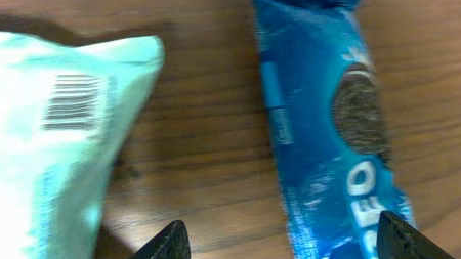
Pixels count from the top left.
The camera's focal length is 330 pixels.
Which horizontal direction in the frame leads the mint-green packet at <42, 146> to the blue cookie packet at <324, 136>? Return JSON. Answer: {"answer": "right"}
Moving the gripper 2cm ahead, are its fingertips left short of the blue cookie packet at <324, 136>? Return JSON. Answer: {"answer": true}
